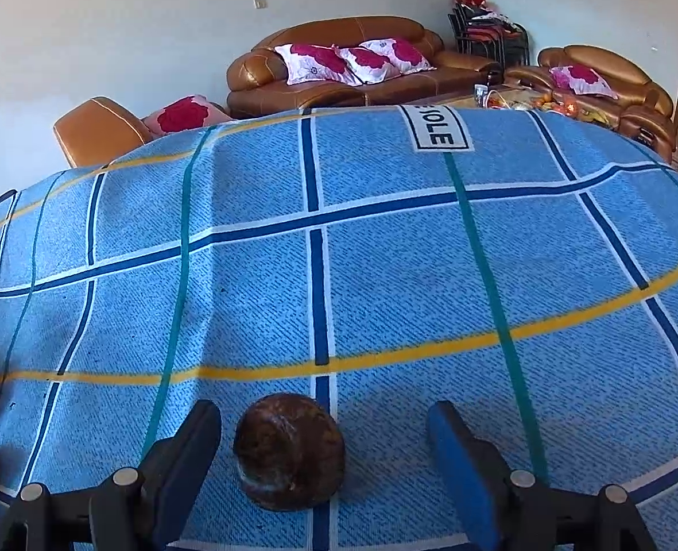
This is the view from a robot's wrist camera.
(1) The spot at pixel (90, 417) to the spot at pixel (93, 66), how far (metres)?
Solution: Somewhere around 2.508 m.
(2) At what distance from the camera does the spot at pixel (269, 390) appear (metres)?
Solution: Estimated at 0.139 m.
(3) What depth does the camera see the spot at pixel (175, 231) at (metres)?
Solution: About 0.193 m from the camera.
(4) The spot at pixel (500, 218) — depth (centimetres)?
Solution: 16.7 cm or so.
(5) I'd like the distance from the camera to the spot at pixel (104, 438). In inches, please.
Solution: I'd estimate 4.9 in.
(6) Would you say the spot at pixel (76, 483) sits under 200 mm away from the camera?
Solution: yes
